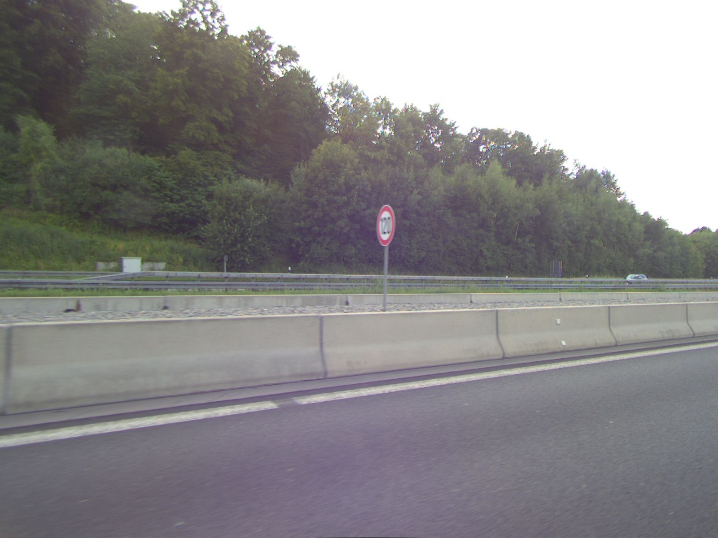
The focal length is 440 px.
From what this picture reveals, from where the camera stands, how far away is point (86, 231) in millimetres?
37948

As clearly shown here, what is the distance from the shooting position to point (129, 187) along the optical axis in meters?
39.6

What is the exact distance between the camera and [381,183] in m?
43.4

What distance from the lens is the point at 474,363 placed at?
717 centimetres

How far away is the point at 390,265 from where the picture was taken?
152 feet

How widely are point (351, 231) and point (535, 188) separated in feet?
95.4

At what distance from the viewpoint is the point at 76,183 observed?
38316 millimetres

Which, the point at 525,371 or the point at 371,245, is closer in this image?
the point at 525,371

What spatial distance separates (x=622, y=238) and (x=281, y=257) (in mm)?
55691

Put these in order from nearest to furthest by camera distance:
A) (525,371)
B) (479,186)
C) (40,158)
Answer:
(525,371) < (40,158) < (479,186)

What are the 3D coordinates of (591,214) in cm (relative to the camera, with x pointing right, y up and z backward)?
(3593, 807, -6706)

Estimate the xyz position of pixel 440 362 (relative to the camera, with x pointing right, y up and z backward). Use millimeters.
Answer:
(1373, -1487, -7292)

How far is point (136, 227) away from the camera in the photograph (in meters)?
42.2

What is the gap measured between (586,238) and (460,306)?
64.2 m

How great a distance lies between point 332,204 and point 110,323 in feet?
122

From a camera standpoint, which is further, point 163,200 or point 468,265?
point 468,265

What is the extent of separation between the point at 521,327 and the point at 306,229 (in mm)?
35131

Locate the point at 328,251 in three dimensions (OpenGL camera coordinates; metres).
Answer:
(-2.91, 1.58, -42.66)

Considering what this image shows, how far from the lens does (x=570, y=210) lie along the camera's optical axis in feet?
204

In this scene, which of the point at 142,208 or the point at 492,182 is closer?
the point at 142,208

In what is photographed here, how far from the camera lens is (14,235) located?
31229mm

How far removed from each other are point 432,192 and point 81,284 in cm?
3577

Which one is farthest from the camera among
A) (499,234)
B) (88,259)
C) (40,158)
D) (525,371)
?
(499,234)
